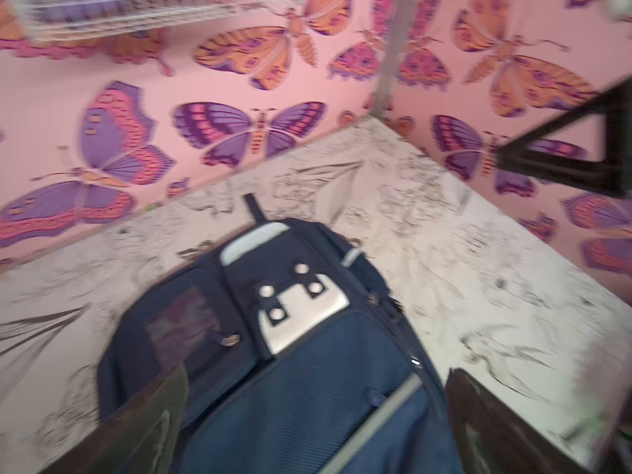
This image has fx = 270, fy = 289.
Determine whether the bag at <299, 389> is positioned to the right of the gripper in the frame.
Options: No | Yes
No
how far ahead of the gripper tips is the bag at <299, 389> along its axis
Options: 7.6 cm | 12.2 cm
12.2 cm
